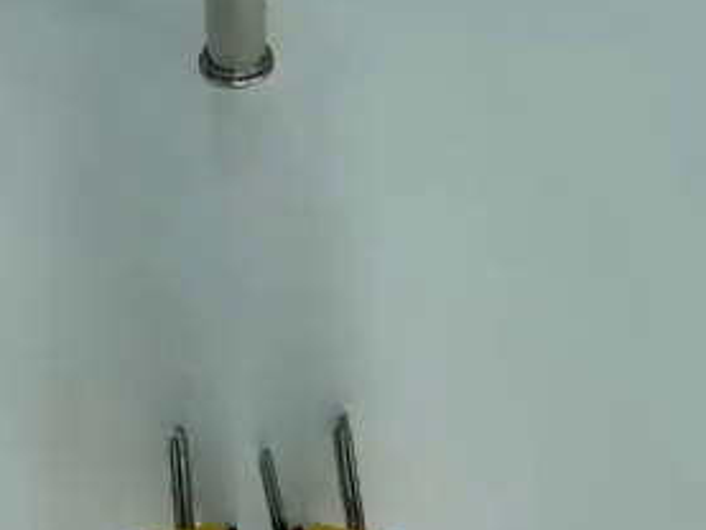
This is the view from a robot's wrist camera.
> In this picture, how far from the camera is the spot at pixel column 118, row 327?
~0.134 m.
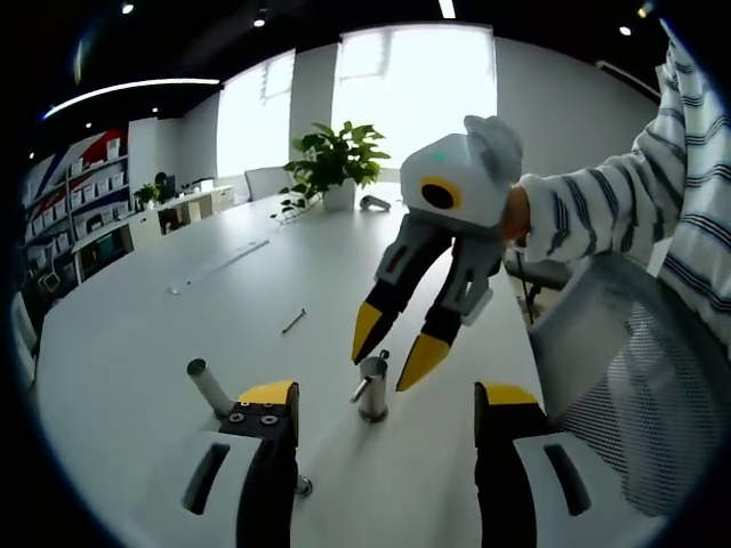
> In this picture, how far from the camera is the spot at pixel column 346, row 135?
~0.818 m.
